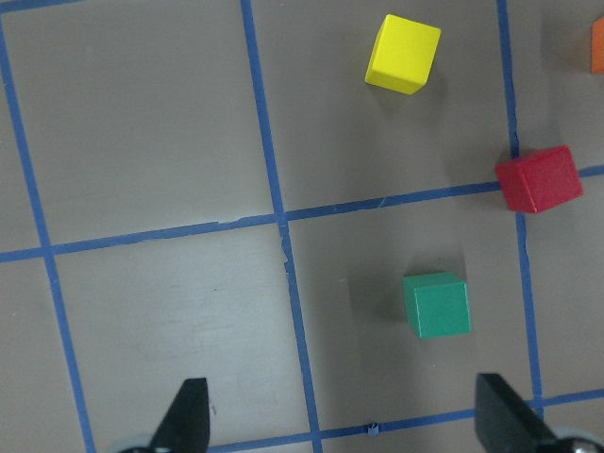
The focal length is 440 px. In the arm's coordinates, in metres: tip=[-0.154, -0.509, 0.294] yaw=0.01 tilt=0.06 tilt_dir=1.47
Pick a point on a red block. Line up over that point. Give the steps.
Red block: pixel (538, 181)
Where the gripper would land: (317, 268)
Gap right in the picture: about 0.198 m
Gap up in the picture: about 0.082 m
Picture right, in the arm's axes = (cos(yaw), sin(yaw)) = (cos(0.01), sin(0.01)) = (1.000, 0.010)
Picture up, in the arm's axes = (-sin(yaw), cos(yaw)) = (-0.010, 1.000)
Move = gap right * picture right + gap up * picture up = 0.198 * (1.000, 0.010) + 0.082 * (-0.010, 1.000) = (0.197, 0.084) m
Goal = tip + move = (-0.154, -0.509) + (0.197, 0.084) = (0.043, -0.425) m
Distance to move = sqrt(0.197^2 + 0.084^2) = 0.214 m
Lined up before the move (within 0.02 m)? 0.214 >= 0.02, so no
